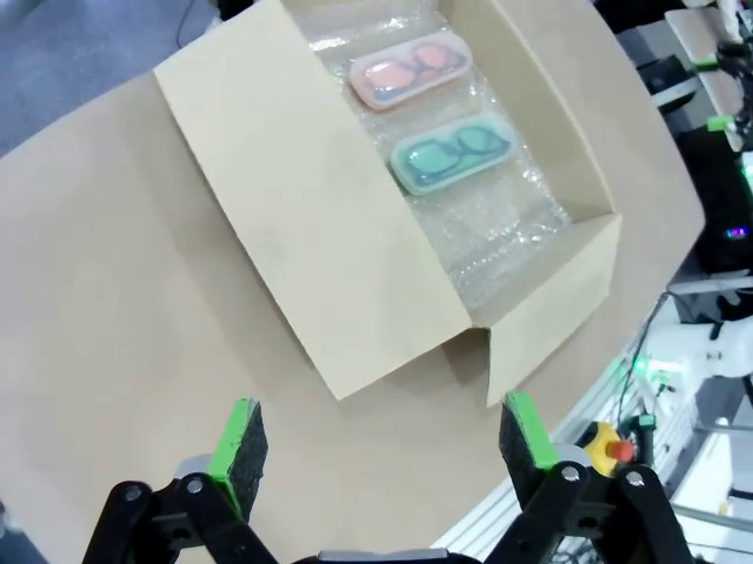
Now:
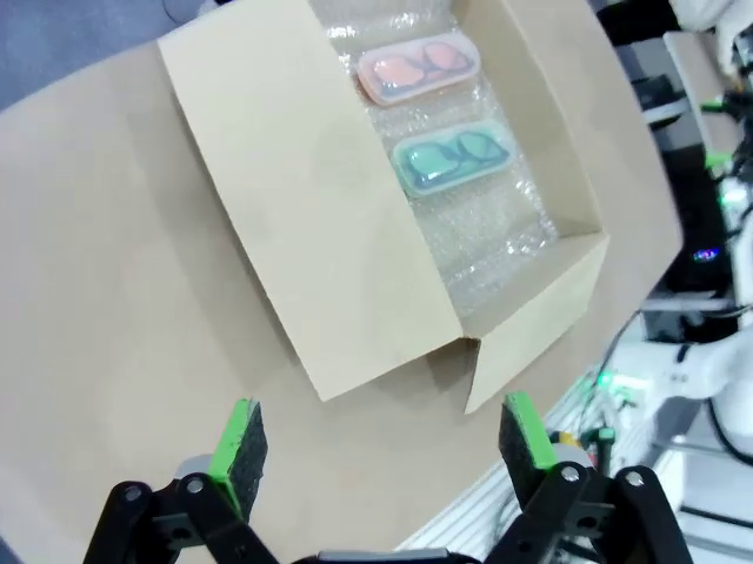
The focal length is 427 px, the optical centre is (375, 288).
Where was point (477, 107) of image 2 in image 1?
[474, 102]
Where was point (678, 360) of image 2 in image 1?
[711, 339]
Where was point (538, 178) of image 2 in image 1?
[543, 165]
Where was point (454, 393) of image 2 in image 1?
[476, 386]
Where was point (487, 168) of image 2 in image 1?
[489, 160]
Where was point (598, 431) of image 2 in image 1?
[638, 419]
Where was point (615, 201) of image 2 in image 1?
[629, 182]
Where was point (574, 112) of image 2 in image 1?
[577, 97]
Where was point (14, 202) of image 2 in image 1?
[34, 233]
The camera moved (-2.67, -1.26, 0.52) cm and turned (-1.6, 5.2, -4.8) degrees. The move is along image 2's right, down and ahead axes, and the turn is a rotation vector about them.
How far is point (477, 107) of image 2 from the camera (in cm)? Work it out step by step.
Match in image 1: (474, 102)
Lens distortion: too large to triangulate
Depth ≈ 48.3 cm
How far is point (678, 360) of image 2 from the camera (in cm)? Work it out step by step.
Match in image 1: (711, 339)
Lens distortion: too large to triangulate
Depth ≈ 71.0 cm
